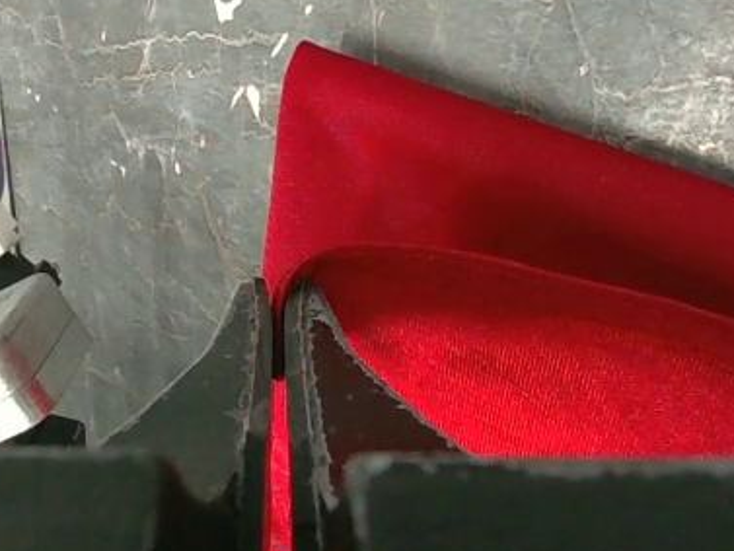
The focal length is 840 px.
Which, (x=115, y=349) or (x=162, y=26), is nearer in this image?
(x=162, y=26)

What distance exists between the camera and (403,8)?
0.567ft

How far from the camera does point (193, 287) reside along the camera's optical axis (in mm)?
249

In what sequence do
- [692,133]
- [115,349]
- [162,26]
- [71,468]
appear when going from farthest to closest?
[115,349], [162,26], [692,133], [71,468]

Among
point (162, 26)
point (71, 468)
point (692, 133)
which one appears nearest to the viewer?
point (71, 468)

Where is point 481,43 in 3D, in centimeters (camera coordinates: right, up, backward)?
(2.2, 4.5, -16.2)

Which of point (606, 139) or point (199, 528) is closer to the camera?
point (199, 528)

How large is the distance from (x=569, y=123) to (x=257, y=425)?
0.093m

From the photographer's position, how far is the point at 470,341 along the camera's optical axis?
0.527 ft

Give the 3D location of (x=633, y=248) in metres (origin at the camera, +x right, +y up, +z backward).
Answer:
(0.044, 0.005, -0.145)

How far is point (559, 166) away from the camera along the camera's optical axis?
0.491ft

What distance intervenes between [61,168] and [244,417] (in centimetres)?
23.4

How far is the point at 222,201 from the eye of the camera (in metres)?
0.230

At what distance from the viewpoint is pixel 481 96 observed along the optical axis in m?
0.165

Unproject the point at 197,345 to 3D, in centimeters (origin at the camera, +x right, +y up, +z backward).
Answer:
(-5.2, -2.1, -25.5)

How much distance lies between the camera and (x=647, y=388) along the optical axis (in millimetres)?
146

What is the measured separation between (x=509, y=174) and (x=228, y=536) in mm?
118

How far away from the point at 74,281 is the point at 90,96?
72mm

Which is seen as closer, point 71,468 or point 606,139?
point 71,468

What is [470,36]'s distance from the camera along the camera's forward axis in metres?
0.164

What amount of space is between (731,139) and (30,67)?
24.6 centimetres

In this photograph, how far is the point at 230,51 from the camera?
8.43 inches

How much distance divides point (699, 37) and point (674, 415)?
6.1 cm
